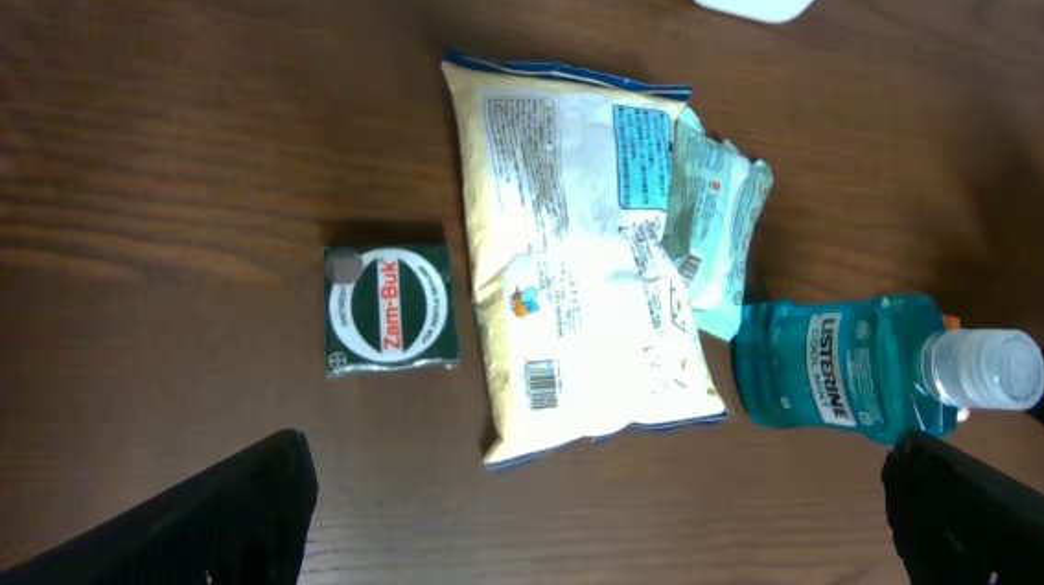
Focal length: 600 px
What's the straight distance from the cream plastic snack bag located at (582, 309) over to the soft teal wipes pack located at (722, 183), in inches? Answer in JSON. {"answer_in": 4.8}
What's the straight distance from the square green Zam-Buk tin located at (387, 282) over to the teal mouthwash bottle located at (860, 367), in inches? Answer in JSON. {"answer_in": 9.2}
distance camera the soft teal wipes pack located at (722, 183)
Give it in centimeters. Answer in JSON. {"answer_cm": 36.0}
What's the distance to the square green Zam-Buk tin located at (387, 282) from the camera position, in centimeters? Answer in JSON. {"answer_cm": 29.2}
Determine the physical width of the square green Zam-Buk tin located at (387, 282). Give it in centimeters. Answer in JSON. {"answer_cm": 5.9}
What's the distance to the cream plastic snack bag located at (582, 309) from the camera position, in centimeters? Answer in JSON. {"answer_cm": 30.7}
